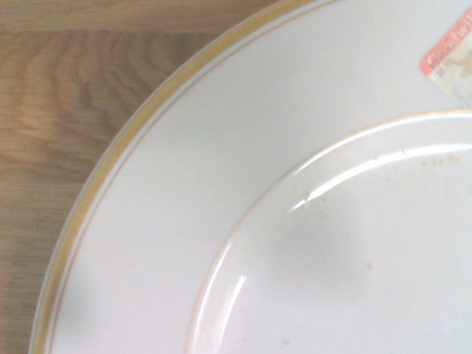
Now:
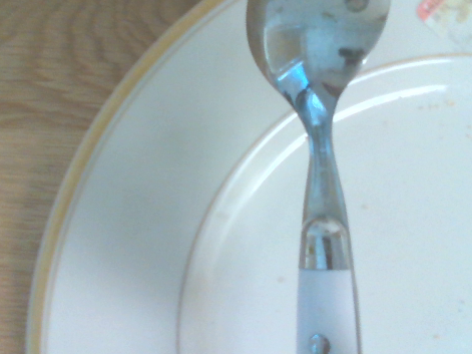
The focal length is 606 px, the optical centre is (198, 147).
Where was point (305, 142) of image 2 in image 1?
[304, 199]
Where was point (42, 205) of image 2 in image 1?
[30, 261]
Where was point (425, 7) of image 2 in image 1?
[429, 62]
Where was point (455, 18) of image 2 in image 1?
[460, 73]
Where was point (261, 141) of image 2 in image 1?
[259, 201]
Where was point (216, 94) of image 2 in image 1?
[214, 155]
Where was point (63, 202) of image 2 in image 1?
[55, 272]
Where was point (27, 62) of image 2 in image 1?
[9, 110]
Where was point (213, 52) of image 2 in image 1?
[210, 112]
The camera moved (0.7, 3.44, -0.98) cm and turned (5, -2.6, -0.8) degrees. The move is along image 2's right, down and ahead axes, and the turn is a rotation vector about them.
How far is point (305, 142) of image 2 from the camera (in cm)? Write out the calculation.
Same point in image 1: (304, 199)
Lens distortion: small
Corrected for the turn = (304, 199) rotated by (-5, 2.6, 0.8) degrees = (333, 255)
Disparity in y = 255 - 142 = 113 px
Pixels from centre = 255 - 147 = 108 px
Depth = (focal length × move down - pixels from centre × move ahead) / disparity = (606 × 3.44 - 108 × (-0.98)) / 113 = (2084.64 - (-105.84)) / 113 = 2190.48 / 113 = 19.4 cm
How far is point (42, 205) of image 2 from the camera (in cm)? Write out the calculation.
Same point in image 1: (30, 261)
Lens distortion: small
Corrected for the turn = (30, 261) rotated by (-5, 2.6, 0.8) degrees = (54, 313)
Disparity in y = 313 - 205 = 108 px
Pixels from centre = 313 - 147 = 166 px
Depth = (focal length × move down - pixels from centre × move ahead) / disparity = (606 × 3.44 - 166 × (-0.98)) / 108 = (2084.64 - (-162.68)) / 108 = 2247.32 / 108 = 20.8 cm
